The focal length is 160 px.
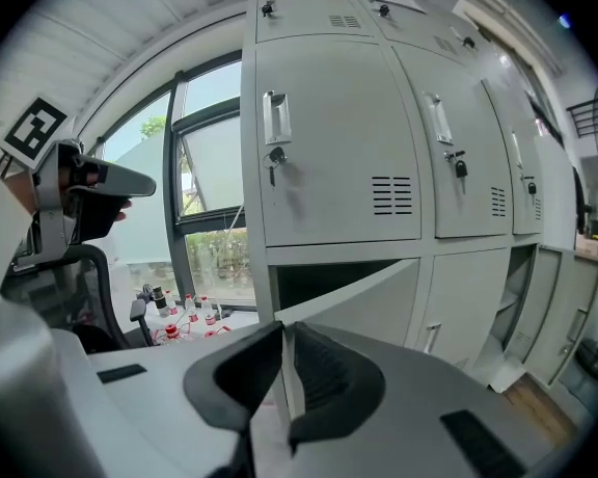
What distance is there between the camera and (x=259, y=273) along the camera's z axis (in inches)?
9.89

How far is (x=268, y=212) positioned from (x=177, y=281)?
3.998ft

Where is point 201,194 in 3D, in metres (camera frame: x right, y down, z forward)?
(-0.735, -0.343, 1.052)

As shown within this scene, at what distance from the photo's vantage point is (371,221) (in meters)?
0.23

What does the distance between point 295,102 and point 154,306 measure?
66.11 inches

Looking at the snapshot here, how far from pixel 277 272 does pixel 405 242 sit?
0.727 ft

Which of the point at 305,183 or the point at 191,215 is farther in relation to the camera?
the point at 191,215

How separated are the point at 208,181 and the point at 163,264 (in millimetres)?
833

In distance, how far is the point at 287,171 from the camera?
8.95 inches

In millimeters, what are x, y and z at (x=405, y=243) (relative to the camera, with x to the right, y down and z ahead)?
(171, 6, 225)

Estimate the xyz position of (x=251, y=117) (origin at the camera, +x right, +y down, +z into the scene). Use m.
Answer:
(-0.077, -0.204, 0.220)

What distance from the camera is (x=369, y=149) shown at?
0.21m

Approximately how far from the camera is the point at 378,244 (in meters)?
0.23

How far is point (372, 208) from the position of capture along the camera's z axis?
0.735 ft

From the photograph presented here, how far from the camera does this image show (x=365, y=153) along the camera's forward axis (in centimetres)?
21.4

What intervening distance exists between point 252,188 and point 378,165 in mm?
197

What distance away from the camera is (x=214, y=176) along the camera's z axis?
40.35 inches

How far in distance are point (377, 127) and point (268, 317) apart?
1.208ft

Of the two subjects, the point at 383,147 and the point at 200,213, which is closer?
the point at 383,147

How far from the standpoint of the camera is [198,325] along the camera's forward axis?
0.78 metres

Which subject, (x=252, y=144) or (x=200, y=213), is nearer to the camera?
(x=252, y=144)
